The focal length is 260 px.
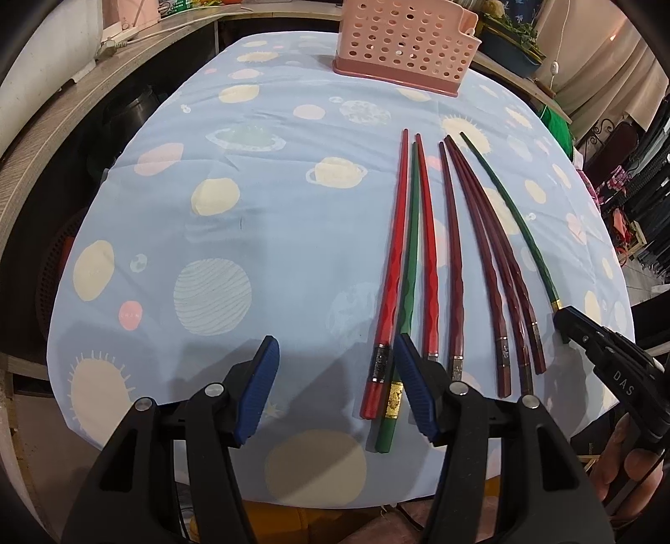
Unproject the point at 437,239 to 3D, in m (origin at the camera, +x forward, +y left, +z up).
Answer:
(0.167, -0.070, 0.022)

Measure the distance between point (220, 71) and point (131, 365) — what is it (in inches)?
13.97

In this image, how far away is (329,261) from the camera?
0.491 feet

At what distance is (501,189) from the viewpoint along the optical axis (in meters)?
0.204

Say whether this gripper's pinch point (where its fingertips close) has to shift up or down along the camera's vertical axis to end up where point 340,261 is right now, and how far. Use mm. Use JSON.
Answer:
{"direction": "up", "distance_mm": 40}

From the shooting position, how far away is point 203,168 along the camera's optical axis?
6.55 inches

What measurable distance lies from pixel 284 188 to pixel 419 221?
96 mm

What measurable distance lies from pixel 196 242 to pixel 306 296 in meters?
0.077

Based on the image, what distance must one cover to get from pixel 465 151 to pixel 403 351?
223 mm

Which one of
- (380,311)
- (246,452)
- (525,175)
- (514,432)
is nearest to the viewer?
(514,432)

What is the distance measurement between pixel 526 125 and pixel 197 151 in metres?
0.502

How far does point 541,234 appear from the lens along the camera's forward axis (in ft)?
0.631

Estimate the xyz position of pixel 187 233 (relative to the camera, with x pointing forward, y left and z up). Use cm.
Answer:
(14.4, 9.4, 2.4)

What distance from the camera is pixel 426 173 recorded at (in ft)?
0.631

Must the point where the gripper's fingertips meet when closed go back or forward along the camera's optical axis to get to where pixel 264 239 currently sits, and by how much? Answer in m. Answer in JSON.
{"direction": "forward", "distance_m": 0.019}

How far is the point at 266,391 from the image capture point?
96mm

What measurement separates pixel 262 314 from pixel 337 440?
0.077 metres

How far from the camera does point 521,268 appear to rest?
0.171m

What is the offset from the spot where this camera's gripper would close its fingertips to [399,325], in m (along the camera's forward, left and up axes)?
(0.008, -0.036, 0.005)

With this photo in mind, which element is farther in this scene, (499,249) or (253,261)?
(499,249)

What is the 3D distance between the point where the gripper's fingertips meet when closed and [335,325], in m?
0.008

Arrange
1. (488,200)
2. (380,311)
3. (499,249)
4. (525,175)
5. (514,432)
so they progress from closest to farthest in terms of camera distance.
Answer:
(514,432), (380,311), (499,249), (488,200), (525,175)

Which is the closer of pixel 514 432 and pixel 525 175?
pixel 514 432

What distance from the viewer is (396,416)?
115 millimetres

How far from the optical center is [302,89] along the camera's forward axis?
0.750ft

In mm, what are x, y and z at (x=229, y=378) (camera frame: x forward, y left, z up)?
(82, 39, -39)

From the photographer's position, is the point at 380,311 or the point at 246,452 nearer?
the point at 246,452
